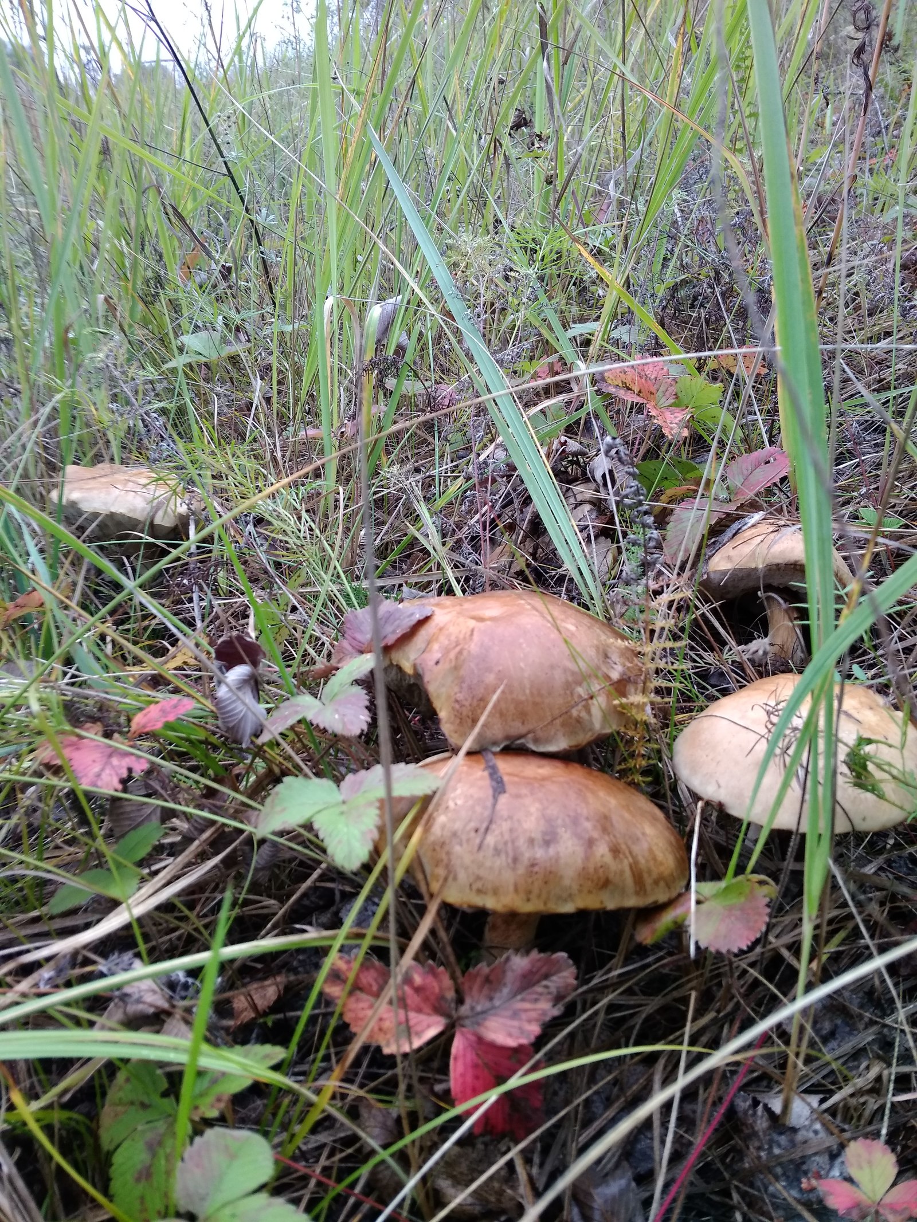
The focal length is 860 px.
### Estimate how far the red leaf located at column 411, row 1001 lies from the mushroom in grass located at column 544, row 842 in the physical scene. I need it in cm. A rough figure will do. Don't use digits.
six centimetres

### width check, the red leaf located at column 411, row 1001 vs 5 centimetres: is it wider
Answer yes or no.
no

### How long is it, the red leaf located at column 411, row 1001 (cm)? A rough figure will do. Don't use digits.
four centimetres

### How far back from the lens is the mushroom in grass located at column 544, row 842 (cm)? A rough figure will do. Don't use digits.
twenty-five centimetres

### How long is the mushroom in grass located at column 544, row 842, measured along its longest visible side (cm)? A rough figure will do. Don't use digits.
eight centimetres

